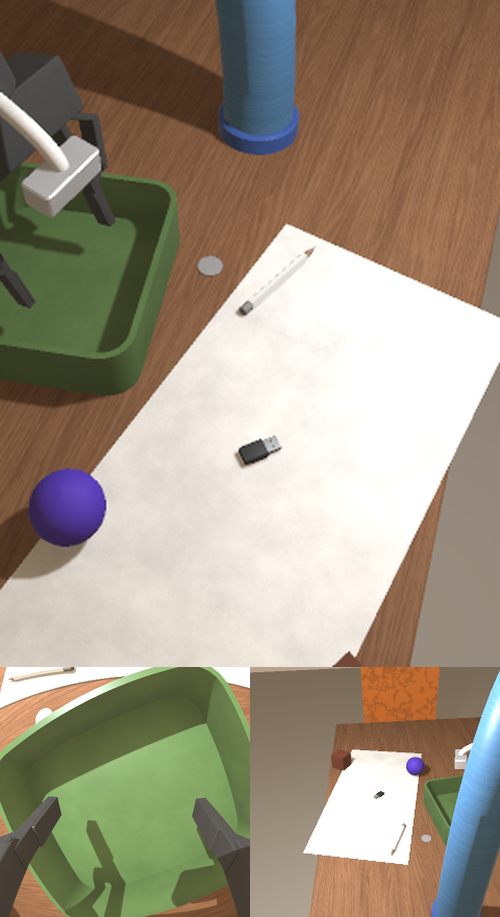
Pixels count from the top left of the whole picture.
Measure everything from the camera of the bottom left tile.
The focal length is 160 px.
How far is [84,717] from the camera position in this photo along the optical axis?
0.115 metres

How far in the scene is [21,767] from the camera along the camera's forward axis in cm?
14.0

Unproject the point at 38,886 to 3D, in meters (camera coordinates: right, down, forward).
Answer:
(-0.130, 0.143, 0.186)

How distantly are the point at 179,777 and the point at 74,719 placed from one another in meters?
0.107

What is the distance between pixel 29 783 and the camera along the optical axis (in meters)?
0.158

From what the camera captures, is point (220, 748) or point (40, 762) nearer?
point (220, 748)

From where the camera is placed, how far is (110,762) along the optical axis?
150 mm

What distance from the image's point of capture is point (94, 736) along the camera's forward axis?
148mm

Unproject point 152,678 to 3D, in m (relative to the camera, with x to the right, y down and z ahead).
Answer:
(0.019, -0.080, 0.091)

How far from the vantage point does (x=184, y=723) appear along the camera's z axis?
138 mm

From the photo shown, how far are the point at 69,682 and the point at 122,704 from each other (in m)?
0.081

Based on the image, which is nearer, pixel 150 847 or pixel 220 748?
pixel 220 748

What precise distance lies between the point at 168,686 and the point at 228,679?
9.4cm

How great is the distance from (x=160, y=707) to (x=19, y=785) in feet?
0.532

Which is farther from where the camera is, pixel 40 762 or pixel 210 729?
pixel 40 762

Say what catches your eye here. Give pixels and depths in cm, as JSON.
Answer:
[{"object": "coin", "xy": [43, 714], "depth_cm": 15.0}, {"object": "pencil", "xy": [43, 671], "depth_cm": 13.4}, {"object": "bin", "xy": [135, 790], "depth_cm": 15.2}]

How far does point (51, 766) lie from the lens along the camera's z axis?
0.510 ft

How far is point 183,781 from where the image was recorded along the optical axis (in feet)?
0.480
